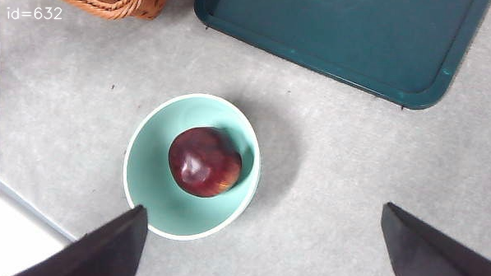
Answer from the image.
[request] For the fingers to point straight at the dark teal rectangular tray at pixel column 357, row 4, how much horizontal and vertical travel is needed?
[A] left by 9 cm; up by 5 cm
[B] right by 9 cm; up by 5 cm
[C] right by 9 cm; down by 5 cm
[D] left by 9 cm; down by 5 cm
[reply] B
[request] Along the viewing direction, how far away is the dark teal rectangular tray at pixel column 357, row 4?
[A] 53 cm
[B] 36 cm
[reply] B
